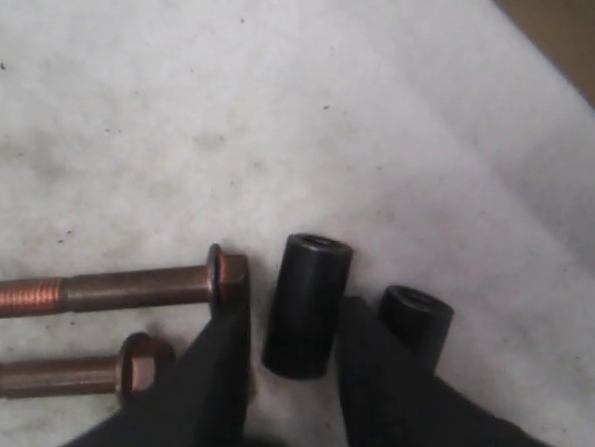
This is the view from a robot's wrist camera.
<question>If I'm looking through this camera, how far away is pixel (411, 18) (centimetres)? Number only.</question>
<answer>12.1</answer>
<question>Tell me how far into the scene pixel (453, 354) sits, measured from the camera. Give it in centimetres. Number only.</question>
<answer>13.5</answer>
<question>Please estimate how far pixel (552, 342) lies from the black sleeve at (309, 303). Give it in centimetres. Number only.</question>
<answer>7.0</answer>
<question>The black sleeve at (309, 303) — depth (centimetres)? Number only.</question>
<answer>11.7</answer>
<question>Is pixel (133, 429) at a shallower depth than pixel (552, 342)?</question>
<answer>yes</answer>
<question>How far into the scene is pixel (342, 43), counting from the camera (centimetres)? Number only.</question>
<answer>12.2</answer>
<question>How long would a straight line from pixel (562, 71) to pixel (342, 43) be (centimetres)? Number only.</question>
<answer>5.6</answer>
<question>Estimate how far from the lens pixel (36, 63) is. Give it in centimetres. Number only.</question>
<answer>12.5</answer>
